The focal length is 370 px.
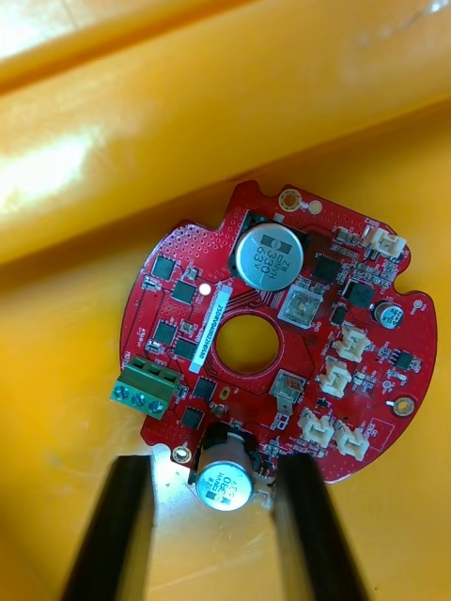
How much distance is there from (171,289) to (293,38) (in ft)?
0.240

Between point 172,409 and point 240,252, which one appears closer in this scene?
point 240,252

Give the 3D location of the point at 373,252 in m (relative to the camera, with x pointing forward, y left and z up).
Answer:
(0.097, -0.041, 0.010)

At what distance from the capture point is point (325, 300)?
101mm

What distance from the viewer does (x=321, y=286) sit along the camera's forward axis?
10.0 centimetres

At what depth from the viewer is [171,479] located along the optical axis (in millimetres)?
129

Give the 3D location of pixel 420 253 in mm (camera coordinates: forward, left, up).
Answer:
(113, -63, 12)

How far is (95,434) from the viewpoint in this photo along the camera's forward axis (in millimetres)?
121

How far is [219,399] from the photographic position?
0.110 m

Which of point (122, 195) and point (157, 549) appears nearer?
point (122, 195)

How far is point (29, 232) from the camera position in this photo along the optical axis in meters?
0.102

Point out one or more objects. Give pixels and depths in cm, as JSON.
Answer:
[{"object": "round red circuit board", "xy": [282, 380], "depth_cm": 10.5}]

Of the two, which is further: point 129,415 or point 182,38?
point 129,415

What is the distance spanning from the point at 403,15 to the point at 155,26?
64 millimetres

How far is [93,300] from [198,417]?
47 mm

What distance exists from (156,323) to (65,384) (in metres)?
0.038

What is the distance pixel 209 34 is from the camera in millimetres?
93

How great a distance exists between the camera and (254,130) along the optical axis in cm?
10.0
